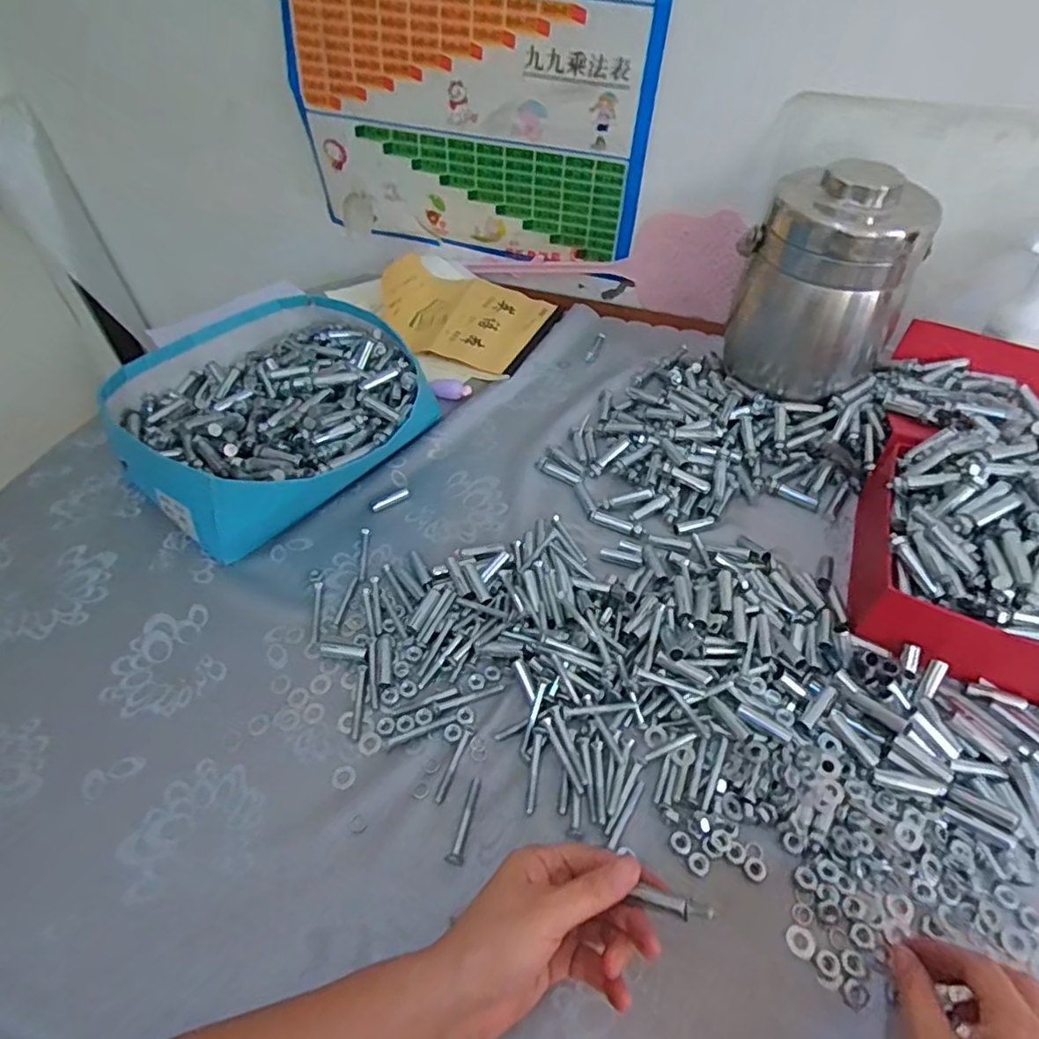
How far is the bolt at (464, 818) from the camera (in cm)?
40.8
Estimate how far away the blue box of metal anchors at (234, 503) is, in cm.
62.6
